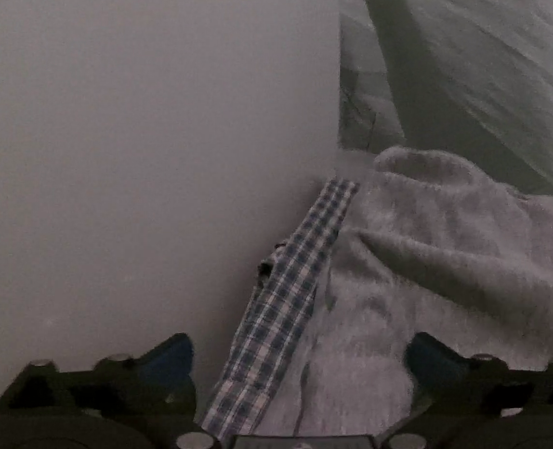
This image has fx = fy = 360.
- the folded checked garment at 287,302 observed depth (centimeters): 17.4
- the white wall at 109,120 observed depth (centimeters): 10.5
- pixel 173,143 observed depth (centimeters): 13.1
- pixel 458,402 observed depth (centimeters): 6.8
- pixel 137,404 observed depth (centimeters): 7.5
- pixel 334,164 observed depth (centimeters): 26.2
